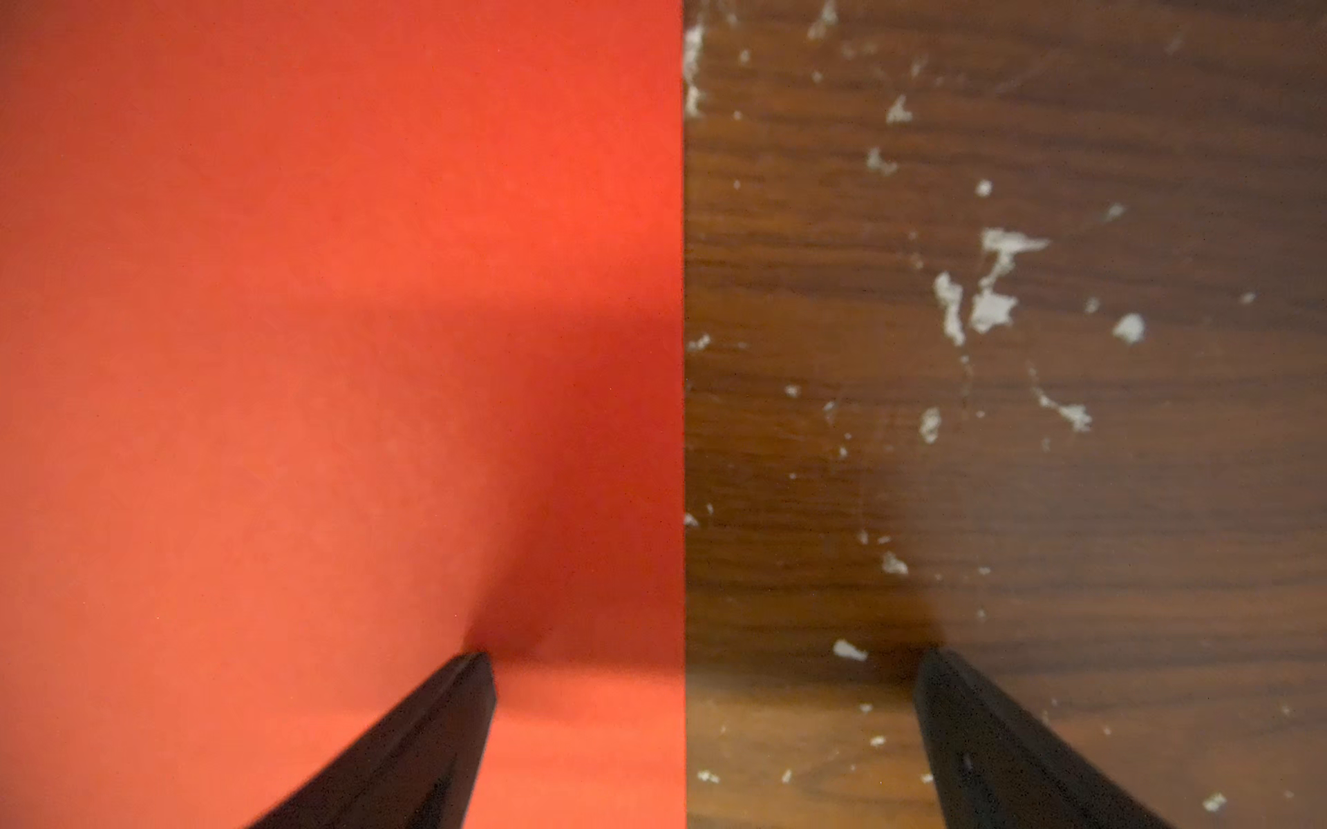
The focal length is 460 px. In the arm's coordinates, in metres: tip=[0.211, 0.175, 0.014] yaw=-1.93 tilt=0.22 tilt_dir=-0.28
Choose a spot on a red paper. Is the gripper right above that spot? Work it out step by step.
Red paper: pixel (323, 288)
Where the gripper would land: (686, 663)
Gap right in the picture: about -0.063 m
Gap up in the picture: about 0.073 m
Picture right, in the arm's axes = (cos(yaw), sin(yaw)) = (cos(-1.93), sin(-1.93)) = (-0.352, -0.936)
Picture up, in the arm's axes = (-sin(yaw), cos(yaw)) = (0.936, -0.352)
Move = gap right * picture right + gap up * picture up = -0.063 * (-0.352, -0.936) + 0.073 * (0.936, -0.352) = (0.091, 0.033) m
Target = tip + move = (0.211, 0.175) + (0.091, 0.033) = (0.302, 0.208) m
Distance to move = sqrt(0.091^2 + 0.033^2) = 0.097 m
Lined up (within 0.02 m)? 0.097 >= 0.02, so no
